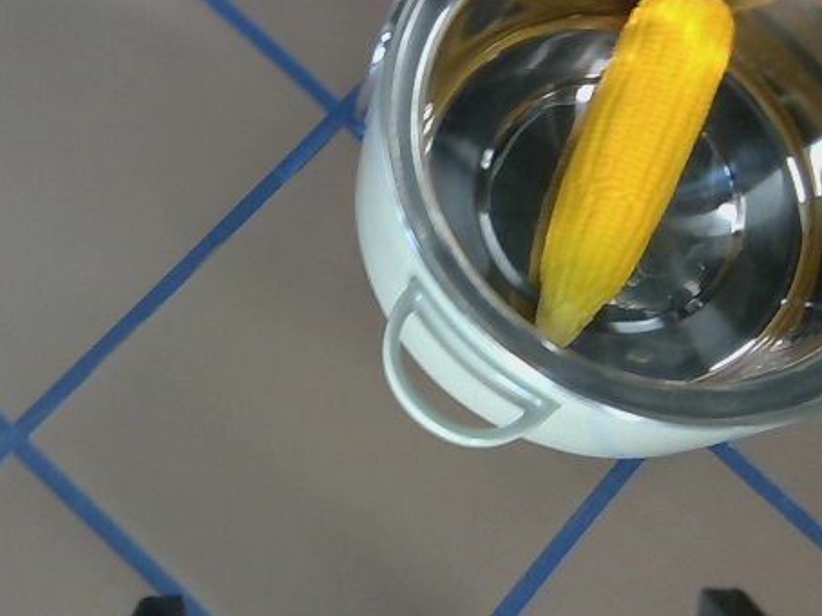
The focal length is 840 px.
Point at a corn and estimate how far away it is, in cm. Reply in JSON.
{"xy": [636, 136], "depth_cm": 37.1}
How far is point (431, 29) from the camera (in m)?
0.34
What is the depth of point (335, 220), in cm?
45.2
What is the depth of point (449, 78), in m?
0.38
